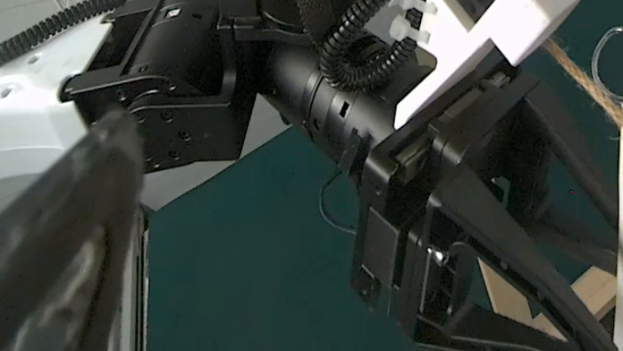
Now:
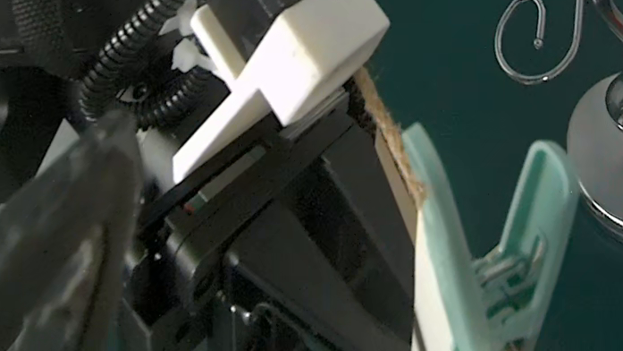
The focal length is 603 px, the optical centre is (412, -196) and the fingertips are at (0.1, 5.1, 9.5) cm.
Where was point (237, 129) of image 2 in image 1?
[463, 72]
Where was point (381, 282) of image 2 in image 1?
[567, 209]
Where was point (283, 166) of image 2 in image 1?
[491, 108]
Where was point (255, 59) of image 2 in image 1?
[486, 15]
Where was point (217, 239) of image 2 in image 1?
[450, 176]
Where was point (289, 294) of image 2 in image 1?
[482, 231]
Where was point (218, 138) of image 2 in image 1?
[448, 80]
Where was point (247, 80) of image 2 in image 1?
[478, 32]
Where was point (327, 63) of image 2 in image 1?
[550, 14]
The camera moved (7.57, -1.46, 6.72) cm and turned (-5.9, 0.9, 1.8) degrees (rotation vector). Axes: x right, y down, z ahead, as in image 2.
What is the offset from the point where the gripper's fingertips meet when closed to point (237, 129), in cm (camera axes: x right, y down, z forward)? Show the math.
Match in image 1: (463, 72)
Lens distortion: small
Without the rotation = (463, 72) rotated by (5.9, -0.9, -1.8) degrees = (459, -1)
Parallax in x = 459 - 237 = 222 px
Pixels from centre = 459 - 412 = 47 px
Depth = (focal length * move right - pixels from centre * move ahead) / parallax = (603 * 7.57 - 47 * 6.72) / 222 = (4564.71 - 315.84) / 222 = 4248.87 / 222 = 19.1 cm
Right of the camera ≈ -5.6 cm
Down from the camera ≈ 9.6 cm
Offset = (right, down, depth) - fingertips = (-5.6, 9.6, 19.1) - (0.1, 5.1, 9.5) = (-5.7, 4.5, 9.6) cm
Is that point where the fingertips would close? no
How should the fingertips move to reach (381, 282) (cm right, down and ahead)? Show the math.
Match in image 1: (567, 209)
Lens distortion: small
Without the rotation = (567, 209) rotated by (5.9, -0.9, -1.8) degrees = (559, 119)
Parallax in x = 559 - 381 = 178 px
Pixels from centre = 559 - 412 = 147 px
Depth = (focal length * move right - pixels from centre * move ahead) / parallax = (603 * 7.57 - 147 * 6.72) / 178 = (4564.71 - 987.84) / 178 = 3576.87 / 178 = 20.1 cm
Right of the camera ≈ -1.1 cm
Down from the camera ≈ 14.9 cm
Offset = (right, down, depth) - fingertips = (-1.1, 14.9, 20.1) - (0.1, 5.1, 9.5) = (-1.2, 9.8, 10.6) cm
Is that point where the fingertips would close? no
